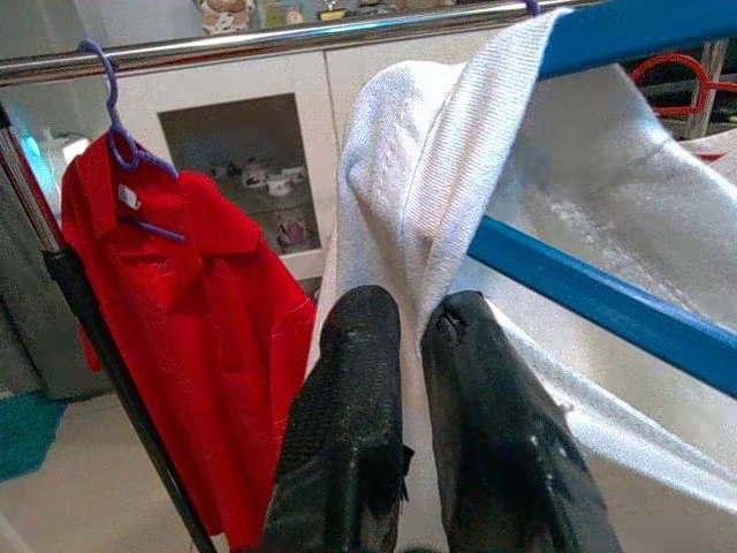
**Question:** Depth reading at the point at (426, 136) (centimetres)? Answer in JSON.
**Answer:** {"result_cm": 9.6}

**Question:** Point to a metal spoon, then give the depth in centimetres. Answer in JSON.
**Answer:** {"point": null, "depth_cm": null}

